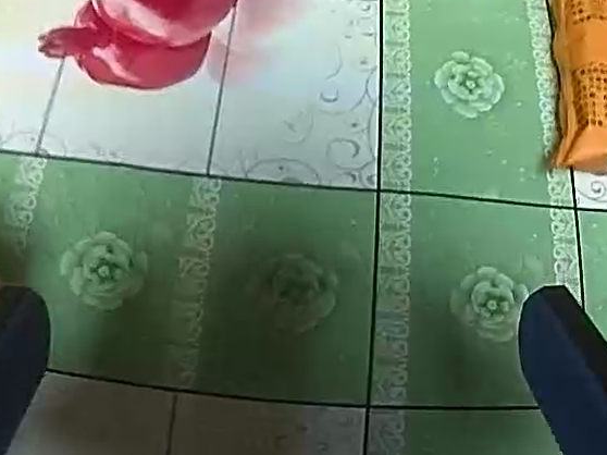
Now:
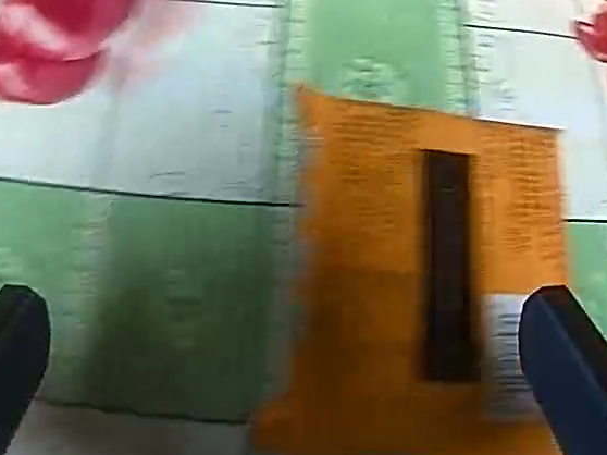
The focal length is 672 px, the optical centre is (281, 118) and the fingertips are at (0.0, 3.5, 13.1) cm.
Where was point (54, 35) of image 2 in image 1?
[154, 21]
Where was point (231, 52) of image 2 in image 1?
[335, 43]
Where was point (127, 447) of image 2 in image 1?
[243, 434]
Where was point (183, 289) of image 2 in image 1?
[295, 274]
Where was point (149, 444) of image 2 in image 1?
[265, 430]
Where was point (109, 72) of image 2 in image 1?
[213, 59]
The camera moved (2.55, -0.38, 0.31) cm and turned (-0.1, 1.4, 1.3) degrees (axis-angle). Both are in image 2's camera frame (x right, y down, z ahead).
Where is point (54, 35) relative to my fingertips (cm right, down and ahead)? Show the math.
Match in image 1: (154, 21)
Lens distortion: too large to triangulate
Estimated depth ≈ 19.7 cm
Right of the camera ≈ -7.0 cm
Down from the camera ≈ -2.5 cm
From the fingertips = (right, down, depth) − fingertips = (-7.0, -2.5, 19.7) − (0.0, 3.5, 13.1) = (-7.0, -6.0, 6.6) cm
If I closed now, would that point be between the fingertips? no
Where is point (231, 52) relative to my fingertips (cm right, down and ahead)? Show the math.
Match in image 1: (335, 43)
Lens distortion: small
Corrected for the turn = (335, 43) rotated by (0.1, -1.4, -1.3) degrees = (317, 41)
Disparity in x = 317 − 231 = 86 px
Pixels from centre = 317 − 281 = 36 px
Depth = (focal length × move right − pixels from centre × move ahead) ÷ disparity = (672 × 2.55 − 36 × 0.31) ÷ 86 = (1713.6 − 11.16) ÷ 86 = 1702.44 ÷ 86 = 19.8 cm
Right of the camera = (x − centre x) × depth ÷ focal length = (231 − 281) × 19.8 ÷ 672 = -1.5 cm
Down from the camera = (y − centre y) × depth ÷ focal length = (52 − 118) × 19.8 ÷ 672 = -1.9 cm
From the fingertips = (right, down, depth) − fingertips = (-1.5, -1.9, 19.8) − (0.0, 3.5, 13.1) = (-1.5, -5.4, 6.7) cm
If I closed now, would that point be between the fingertips? no
